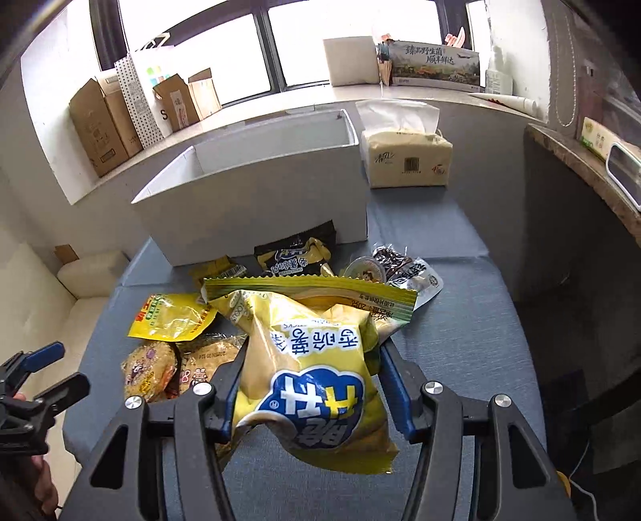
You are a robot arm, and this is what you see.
The dark snack pack at 390,258 lies at roughly 24.3 cm from the camera.
The spot at pixel 352,471 lies at roughly 8.1 cm from the camera.
The yellow chip bag at 316,361 lies at roughly 8.3 cm from the camera.
The spot at pixel 437,272 lies at roughly 23.9 cm from the camera.
The lidded cup at 364,273 lies at roughly 21.6 cm from the camera.
